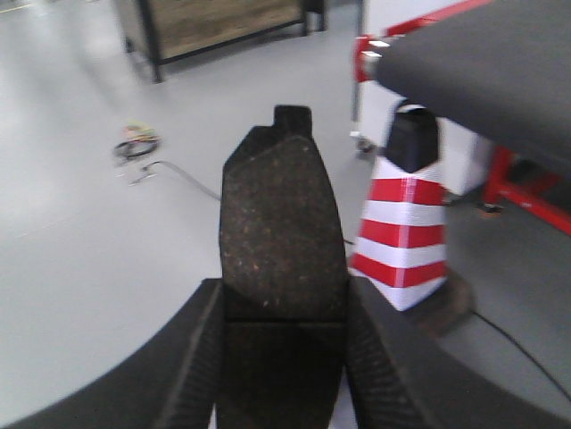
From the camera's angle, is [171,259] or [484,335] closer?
[484,335]

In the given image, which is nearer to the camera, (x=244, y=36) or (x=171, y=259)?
(x=171, y=259)

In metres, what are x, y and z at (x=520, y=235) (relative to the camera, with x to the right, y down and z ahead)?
(0.810, 0.120, 1.523)

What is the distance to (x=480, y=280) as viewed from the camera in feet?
4.603

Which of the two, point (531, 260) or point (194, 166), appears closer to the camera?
point (531, 260)

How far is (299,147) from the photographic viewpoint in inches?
5.14

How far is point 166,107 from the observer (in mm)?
2455

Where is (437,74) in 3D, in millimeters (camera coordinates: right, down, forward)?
(271, -223, 783)

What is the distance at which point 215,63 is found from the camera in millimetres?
2866

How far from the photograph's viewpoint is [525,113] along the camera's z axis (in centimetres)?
64.2

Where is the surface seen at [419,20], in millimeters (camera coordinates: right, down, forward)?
(288, -384, 944)

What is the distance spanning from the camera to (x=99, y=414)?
6.6 centimetres

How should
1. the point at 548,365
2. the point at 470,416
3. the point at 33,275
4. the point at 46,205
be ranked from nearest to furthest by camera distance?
the point at 470,416, the point at 548,365, the point at 33,275, the point at 46,205

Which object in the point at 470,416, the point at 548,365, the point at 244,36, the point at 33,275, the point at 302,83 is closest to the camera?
the point at 470,416

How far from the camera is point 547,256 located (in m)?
1.442

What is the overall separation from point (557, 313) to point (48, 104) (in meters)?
2.688

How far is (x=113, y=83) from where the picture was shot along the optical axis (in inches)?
108.52

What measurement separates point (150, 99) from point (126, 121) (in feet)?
0.800

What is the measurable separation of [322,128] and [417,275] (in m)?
1.138

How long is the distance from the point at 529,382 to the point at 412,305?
0.338 meters

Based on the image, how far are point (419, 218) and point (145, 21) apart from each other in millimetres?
2078

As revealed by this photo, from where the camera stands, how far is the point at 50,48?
3.317 metres

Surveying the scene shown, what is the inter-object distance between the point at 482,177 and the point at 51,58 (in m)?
2.991
